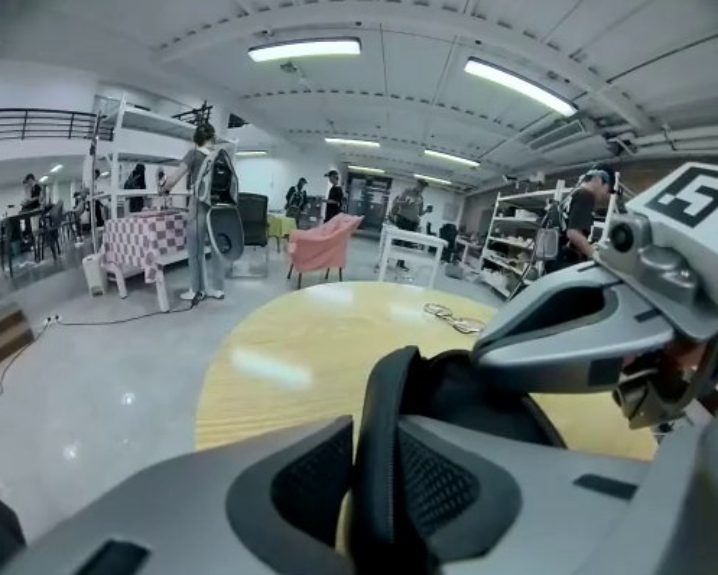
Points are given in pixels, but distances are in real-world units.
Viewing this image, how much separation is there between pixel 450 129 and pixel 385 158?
1.741 m

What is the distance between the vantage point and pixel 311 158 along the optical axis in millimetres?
5128

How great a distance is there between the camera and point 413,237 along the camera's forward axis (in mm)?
2028

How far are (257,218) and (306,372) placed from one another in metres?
2.541

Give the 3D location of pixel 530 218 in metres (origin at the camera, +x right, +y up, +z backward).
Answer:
(2.729, 1.169, -2.899)

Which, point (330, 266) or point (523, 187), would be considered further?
point (523, 187)

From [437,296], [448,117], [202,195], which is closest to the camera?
[437,296]

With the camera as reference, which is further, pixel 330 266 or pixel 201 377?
pixel 330 266

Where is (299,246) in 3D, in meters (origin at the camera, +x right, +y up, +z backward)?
(-0.581, 0.409, -2.117)

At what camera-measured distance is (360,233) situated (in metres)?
5.668

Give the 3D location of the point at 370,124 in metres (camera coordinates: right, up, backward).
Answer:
(0.208, 3.445, -4.109)

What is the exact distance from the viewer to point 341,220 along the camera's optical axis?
100.74 inches

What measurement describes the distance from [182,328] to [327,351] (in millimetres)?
1728

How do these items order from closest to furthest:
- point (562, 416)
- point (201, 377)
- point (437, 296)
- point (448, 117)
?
point (562, 416) → point (437, 296) → point (201, 377) → point (448, 117)

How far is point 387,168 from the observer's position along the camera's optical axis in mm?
4954

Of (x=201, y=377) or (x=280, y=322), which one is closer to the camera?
(x=280, y=322)

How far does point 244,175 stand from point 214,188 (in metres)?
4.982

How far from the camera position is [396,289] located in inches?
18.87

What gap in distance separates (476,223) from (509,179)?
54.46 inches

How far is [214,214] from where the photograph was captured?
1630mm

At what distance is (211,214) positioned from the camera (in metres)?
1.616

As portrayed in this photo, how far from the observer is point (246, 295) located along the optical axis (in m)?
2.083

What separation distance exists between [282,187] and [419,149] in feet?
11.692
